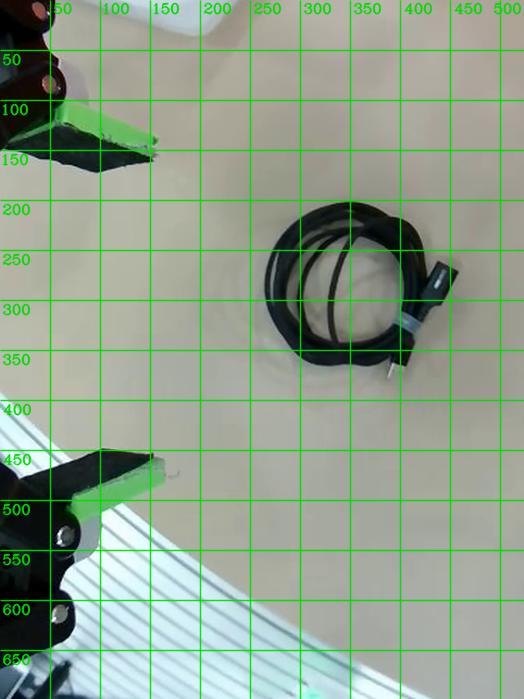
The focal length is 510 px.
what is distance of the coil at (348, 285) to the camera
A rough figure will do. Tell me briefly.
39 centimetres.
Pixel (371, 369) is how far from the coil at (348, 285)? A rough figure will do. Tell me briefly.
~7 centimetres
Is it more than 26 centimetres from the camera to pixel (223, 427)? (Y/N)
Y.
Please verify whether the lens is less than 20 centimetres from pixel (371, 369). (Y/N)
N.
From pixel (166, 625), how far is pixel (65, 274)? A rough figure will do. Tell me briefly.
Best guess: 47 centimetres.
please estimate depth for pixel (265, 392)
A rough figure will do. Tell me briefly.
41 centimetres or so.
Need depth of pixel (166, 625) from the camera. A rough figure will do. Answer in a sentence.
I'd estimate 61 centimetres.
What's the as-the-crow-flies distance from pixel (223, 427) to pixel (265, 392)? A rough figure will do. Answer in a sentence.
They're about 5 centimetres apart.
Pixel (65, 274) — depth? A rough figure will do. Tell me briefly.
Somewhere near 42 centimetres.
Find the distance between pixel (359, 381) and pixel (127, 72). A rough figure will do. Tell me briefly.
Roughly 33 centimetres in a straight line.
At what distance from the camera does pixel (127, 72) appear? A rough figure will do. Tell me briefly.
Depth: 39 centimetres.
